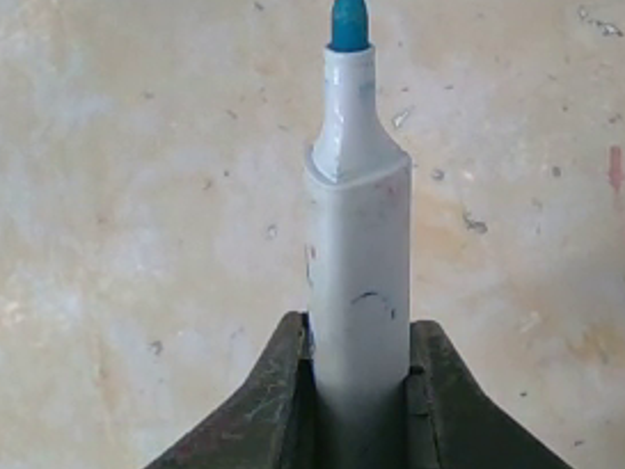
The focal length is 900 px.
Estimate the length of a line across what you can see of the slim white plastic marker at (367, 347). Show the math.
True size ≈ 1.2 cm
Edges: (314, 347), (408, 347)
Size in pixels = 408 - 314 = 94 px
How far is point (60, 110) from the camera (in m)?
0.260
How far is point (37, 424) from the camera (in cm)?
27.4
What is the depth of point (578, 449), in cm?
20.8
